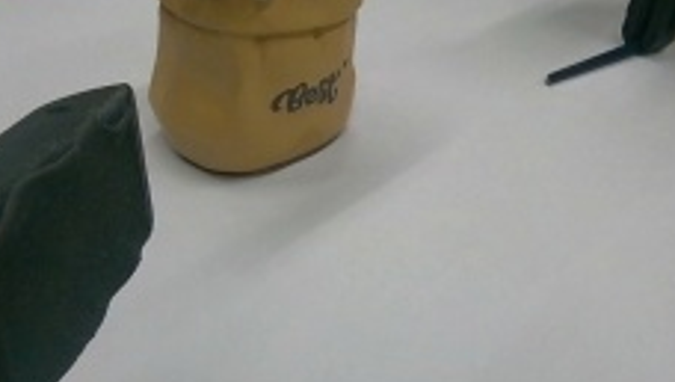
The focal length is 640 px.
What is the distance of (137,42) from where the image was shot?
0.350m

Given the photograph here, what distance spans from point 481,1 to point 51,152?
1.373 feet

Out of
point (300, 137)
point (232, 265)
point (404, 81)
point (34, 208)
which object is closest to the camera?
point (34, 208)

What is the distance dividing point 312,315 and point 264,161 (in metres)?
0.075

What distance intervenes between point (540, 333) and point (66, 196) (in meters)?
0.160

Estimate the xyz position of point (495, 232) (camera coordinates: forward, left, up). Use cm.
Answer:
(23.6, -5.9, -1.5)

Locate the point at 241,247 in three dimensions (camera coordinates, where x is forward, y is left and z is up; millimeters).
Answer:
(225, 32, -19)

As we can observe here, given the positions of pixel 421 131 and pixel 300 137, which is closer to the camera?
pixel 300 137

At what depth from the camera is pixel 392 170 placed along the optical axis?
26.7cm

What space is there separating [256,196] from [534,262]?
0.105m

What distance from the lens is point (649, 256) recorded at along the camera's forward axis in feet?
0.755

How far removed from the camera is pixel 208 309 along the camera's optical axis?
0.660 feet

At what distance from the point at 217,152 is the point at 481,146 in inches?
4.57

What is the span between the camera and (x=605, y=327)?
201 millimetres

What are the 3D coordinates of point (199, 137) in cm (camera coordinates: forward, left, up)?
(24.6, 5.1, 2.0)

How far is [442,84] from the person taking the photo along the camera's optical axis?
0.334 metres

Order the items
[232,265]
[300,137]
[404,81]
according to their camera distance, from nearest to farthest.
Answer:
[232,265] → [300,137] → [404,81]

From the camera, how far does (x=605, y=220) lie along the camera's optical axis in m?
0.245

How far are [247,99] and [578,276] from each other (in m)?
0.133

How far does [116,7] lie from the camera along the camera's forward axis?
38.9cm

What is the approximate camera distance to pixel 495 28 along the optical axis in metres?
0.405

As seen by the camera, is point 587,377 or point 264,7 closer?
point 587,377

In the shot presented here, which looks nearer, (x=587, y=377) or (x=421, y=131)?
(x=587, y=377)
